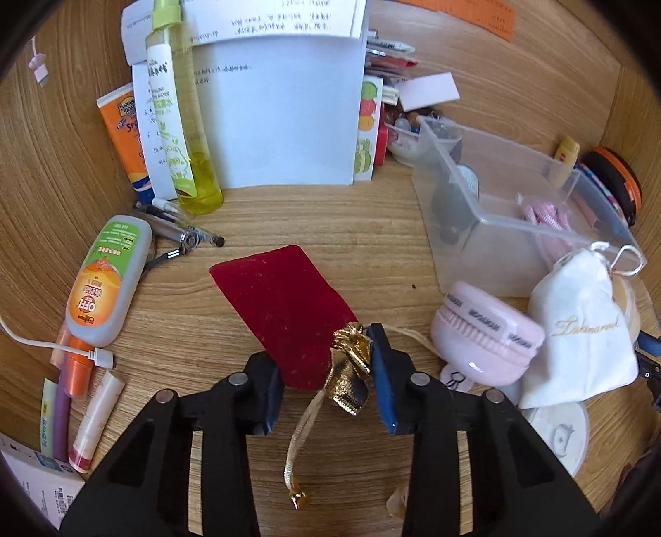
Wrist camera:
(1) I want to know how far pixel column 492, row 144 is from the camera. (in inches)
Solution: 8.2 inches
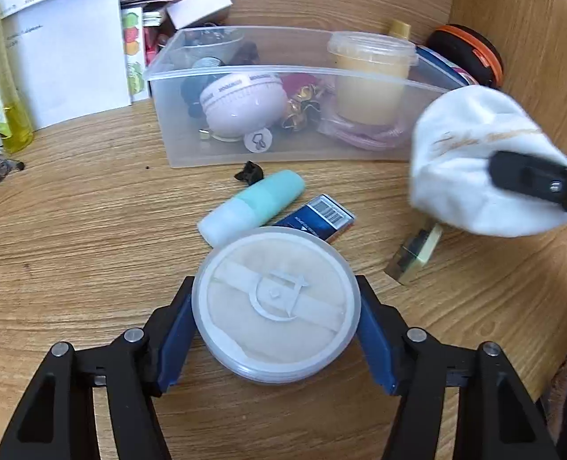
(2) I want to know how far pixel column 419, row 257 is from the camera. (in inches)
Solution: 4.9 inches
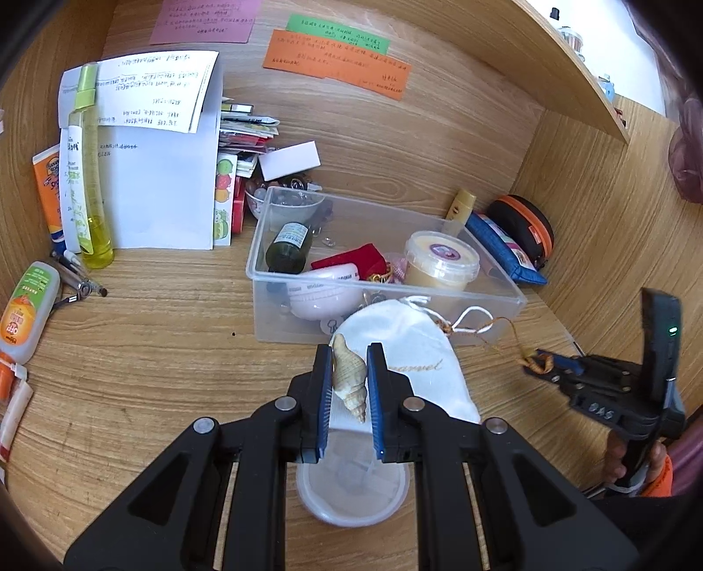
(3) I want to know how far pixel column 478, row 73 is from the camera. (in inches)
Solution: 12.5 inches
